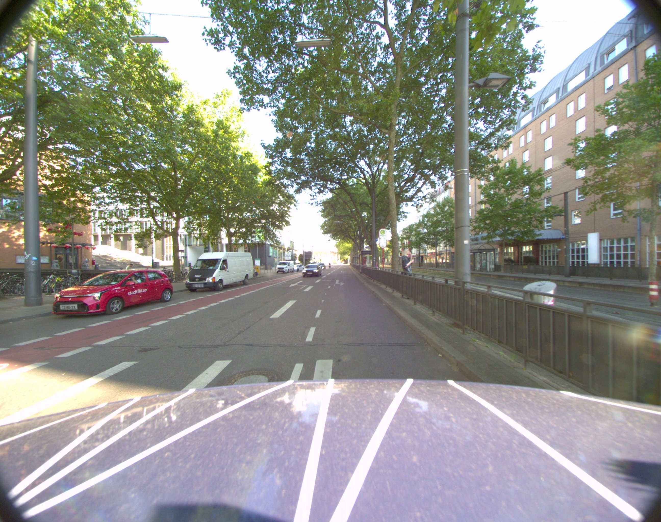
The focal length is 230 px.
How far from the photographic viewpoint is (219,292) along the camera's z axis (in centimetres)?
1406

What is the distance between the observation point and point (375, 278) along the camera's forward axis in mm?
14766

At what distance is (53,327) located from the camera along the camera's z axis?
6.84m

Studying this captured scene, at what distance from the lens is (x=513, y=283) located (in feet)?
53.0

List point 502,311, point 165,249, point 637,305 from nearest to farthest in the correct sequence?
point 502,311
point 637,305
point 165,249

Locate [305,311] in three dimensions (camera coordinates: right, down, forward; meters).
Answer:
(-0.91, 1.66, 8.06)

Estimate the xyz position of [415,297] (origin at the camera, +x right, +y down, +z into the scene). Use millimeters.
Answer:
(2504, 1025, 6954)

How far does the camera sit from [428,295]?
5.94 m

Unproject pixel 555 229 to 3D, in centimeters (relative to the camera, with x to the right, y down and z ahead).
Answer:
(3051, -473, 3166)

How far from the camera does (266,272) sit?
133 feet

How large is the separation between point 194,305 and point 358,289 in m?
8.26

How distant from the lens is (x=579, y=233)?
1124 inches

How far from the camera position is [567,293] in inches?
458

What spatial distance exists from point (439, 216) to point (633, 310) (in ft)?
103

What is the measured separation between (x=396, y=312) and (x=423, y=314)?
75 cm

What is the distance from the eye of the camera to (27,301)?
1047 centimetres

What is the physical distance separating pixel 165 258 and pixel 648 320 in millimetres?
76009

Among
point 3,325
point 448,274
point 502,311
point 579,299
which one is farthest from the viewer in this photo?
point 448,274

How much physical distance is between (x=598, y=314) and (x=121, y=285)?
1577cm

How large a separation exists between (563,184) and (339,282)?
34.1 meters

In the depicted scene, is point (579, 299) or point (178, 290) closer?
point (579, 299)

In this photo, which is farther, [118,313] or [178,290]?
[178,290]

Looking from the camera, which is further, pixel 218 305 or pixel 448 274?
pixel 448 274
